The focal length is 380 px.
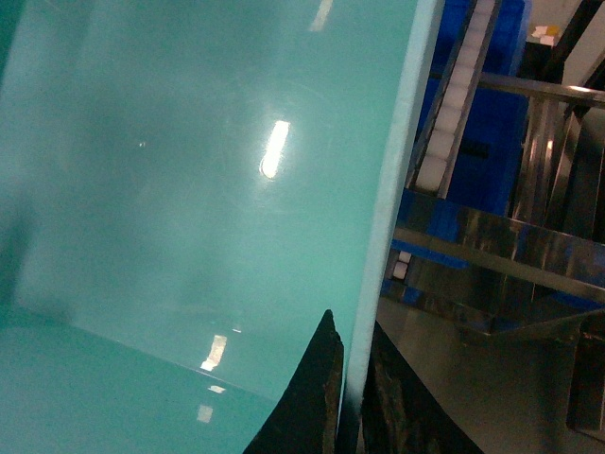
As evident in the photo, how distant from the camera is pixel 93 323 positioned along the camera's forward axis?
0.201 metres

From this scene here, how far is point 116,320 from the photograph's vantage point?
19.7cm

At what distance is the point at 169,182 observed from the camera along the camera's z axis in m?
0.200

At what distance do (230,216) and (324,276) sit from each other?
57mm

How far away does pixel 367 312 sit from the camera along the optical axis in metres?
0.082

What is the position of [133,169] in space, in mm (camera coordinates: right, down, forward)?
(-95, -35, 205)

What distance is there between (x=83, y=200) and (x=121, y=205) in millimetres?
24

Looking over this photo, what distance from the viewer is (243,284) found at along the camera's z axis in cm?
18.5

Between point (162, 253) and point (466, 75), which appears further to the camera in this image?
point (466, 75)

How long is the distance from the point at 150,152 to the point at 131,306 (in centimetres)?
8.2

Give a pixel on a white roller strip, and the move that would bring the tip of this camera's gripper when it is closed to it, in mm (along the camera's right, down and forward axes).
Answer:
[454,113], offset (146, -155, 309)

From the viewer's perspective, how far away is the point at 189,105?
201 millimetres

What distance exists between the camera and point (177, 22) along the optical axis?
203 millimetres

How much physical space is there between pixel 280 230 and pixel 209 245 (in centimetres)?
3.8

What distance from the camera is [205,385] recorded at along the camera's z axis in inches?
6.95

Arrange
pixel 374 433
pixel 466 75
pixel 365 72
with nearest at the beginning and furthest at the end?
pixel 374 433
pixel 365 72
pixel 466 75

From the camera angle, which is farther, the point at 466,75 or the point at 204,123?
the point at 466,75

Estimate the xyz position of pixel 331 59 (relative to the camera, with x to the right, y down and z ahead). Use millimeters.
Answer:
(10, -85, 184)
